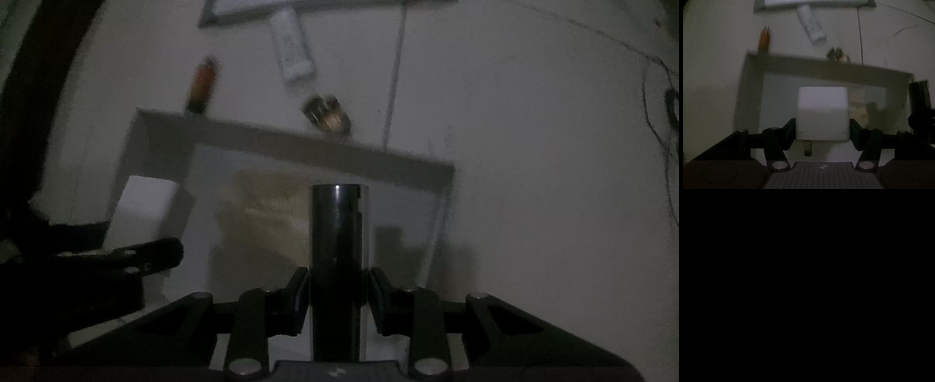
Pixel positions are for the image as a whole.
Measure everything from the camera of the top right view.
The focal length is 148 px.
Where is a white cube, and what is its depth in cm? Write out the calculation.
Pixel: (822, 110)
Opposite edges: (796, 113), (848, 113)
Size in the image = 848 - 796 = 52 px
Physical size ~ 4.8 cm
Depth = focal length * physical size / size in the image = 148 * 4.8 / 52 = 13.7 cm
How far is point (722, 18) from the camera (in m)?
0.395
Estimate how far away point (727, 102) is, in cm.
34.5
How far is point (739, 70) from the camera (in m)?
0.368
